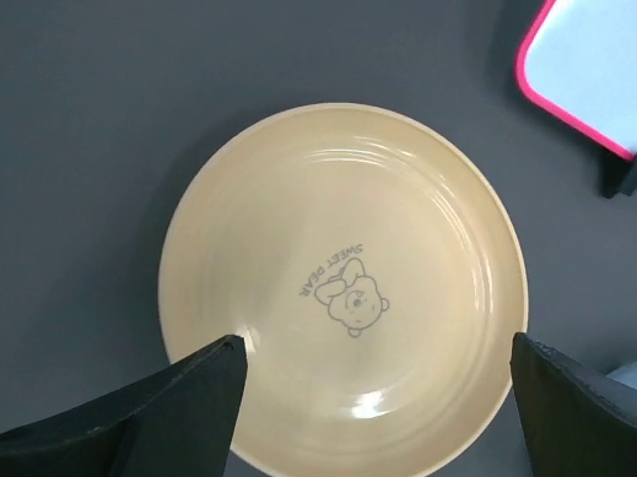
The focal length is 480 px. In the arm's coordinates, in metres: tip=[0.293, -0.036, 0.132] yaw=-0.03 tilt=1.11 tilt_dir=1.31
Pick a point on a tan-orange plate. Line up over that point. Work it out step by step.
Tan-orange plate: at (338, 239)
Spot straight below the gripper: (290, 358)
Offset right in the picture ≈ 0.023 m
Offset up in the picture ≈ 0.065 m
Picture right, in the arm's axes = (cos(yaw), sin(yaw)) = (cos(-0.03), sin(-0.03)) = (1.000, -0.030)
Picture up, in the arm's axes = (-sin(yaw), cos(yaw)) = (0.030, 1.000)
Move = offset right * picture right + offset up * picture up = 0.023 * (1.000, -0.030) + 0.065 * (0.030, 1.000) = (0.025, 0.064) m
Goal = tip + move = (0.293, -0.036) + (0.025, 0.064) = (0.318, 0.028) m
Distance to move = sqrt(0.025^2 + 0.064^2) = 0.069 m
Lined up before moving (within 0.02 m)? 0.069 >= 0.02, so no
